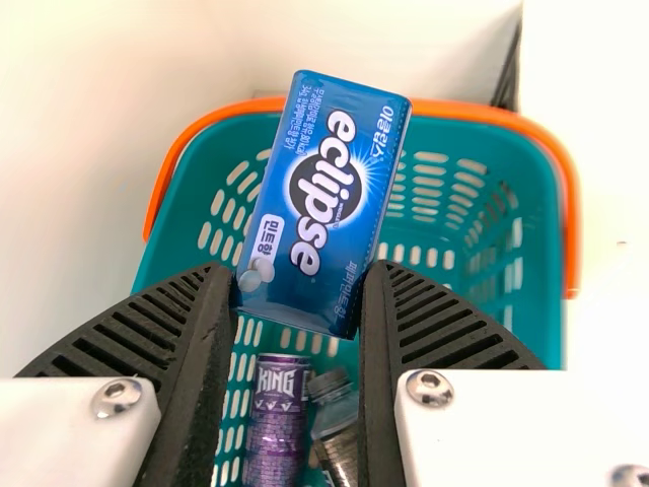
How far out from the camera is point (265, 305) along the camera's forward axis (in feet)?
0.38

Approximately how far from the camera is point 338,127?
0.389 feet

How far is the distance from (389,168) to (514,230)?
0.643ft

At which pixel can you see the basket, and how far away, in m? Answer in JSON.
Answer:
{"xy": [506, 142], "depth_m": 0.266}

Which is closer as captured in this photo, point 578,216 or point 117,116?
point 578,216

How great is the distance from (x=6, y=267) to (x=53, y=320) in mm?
57

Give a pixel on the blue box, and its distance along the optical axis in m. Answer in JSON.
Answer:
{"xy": [326, 208], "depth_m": 0.117}

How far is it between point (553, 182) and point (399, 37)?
254mm

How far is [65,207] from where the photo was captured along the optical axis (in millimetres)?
299

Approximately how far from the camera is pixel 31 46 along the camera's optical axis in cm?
26.0

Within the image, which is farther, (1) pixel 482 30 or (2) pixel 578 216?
(1) pixel 482 30

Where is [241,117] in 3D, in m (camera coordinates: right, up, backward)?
(-0.063, 0.092, -0.302)

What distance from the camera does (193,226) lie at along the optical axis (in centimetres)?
30.1

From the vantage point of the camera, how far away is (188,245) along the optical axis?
29.8cm

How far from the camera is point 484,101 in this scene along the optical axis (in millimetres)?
474

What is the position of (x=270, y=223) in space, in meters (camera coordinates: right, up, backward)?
(-0.016, 0.004, -0.117)

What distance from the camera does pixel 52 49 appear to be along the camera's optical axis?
0.27 m

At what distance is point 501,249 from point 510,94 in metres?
0.15

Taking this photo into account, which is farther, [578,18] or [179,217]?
[578,18]
